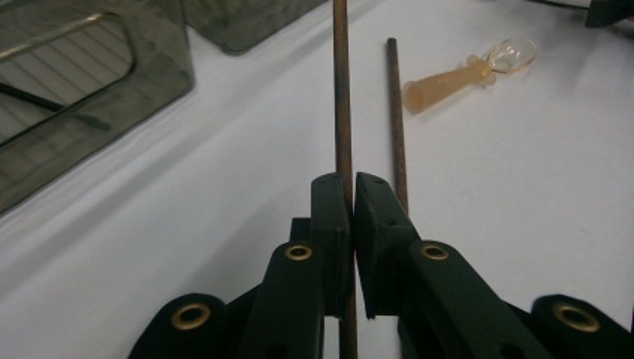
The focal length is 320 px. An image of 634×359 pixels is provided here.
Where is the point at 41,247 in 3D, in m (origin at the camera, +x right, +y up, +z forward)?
(-0.115, -0.029, 0.134)

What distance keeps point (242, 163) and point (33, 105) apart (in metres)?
0.113

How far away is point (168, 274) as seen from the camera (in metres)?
0.137

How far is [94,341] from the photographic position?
0.120 m

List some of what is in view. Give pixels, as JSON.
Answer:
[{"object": "chopstick", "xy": [341, 96]}]

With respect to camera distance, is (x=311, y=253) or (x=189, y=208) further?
(x=189, y=208)

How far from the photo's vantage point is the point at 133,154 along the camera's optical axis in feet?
0.538

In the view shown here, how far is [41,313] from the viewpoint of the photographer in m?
0.122

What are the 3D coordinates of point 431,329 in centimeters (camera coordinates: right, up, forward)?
(2.2, -2.9, 6.1)

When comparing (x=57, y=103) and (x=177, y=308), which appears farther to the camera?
(x=57, y=103)

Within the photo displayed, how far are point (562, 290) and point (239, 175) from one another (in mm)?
175

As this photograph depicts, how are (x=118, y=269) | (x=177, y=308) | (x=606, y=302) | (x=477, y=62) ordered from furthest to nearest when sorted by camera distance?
(x=477, y=62), (x=606, y=302), (x=118, y=269), (x=177, y=308)

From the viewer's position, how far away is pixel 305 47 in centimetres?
22.9

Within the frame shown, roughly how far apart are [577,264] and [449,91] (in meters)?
0.124

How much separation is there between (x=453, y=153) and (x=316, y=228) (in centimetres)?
15.2

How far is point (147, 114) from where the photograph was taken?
172 mm

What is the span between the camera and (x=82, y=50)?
0.631 feet

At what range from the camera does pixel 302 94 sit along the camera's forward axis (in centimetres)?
20.5
